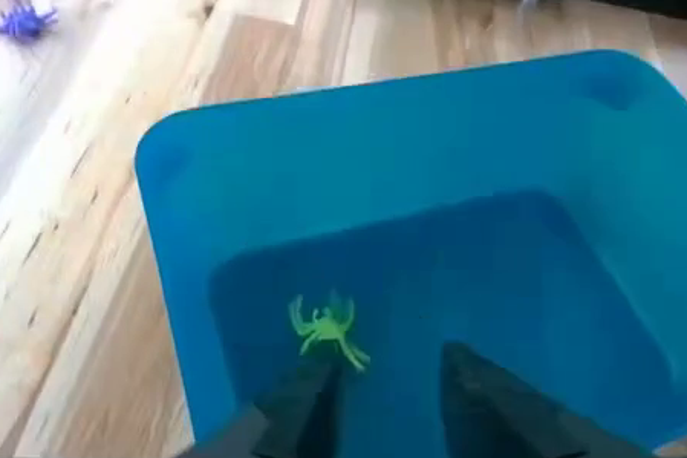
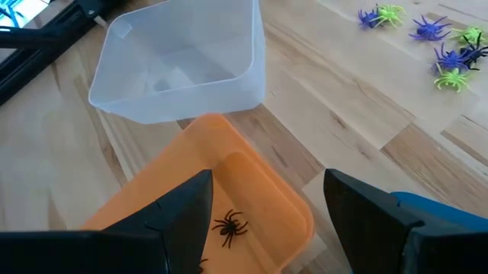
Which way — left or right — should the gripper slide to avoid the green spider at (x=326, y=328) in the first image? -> right
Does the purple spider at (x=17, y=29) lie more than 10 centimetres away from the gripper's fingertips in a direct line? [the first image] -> Yep.
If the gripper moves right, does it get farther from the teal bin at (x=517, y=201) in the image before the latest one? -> Nope.
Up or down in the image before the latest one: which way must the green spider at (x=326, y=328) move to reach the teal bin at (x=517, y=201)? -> up
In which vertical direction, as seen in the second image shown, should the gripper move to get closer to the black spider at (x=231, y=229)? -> down
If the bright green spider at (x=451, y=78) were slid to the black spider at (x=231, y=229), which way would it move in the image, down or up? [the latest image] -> down
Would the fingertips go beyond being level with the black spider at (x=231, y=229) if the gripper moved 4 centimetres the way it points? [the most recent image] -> Nope.
